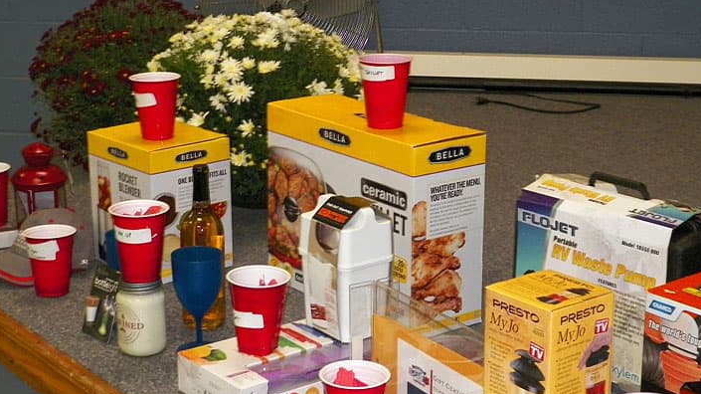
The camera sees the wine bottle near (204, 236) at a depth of 2.66m.
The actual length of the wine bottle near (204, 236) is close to 0.26m.
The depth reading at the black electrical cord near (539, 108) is 4.20m.
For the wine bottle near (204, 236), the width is 0.07m.
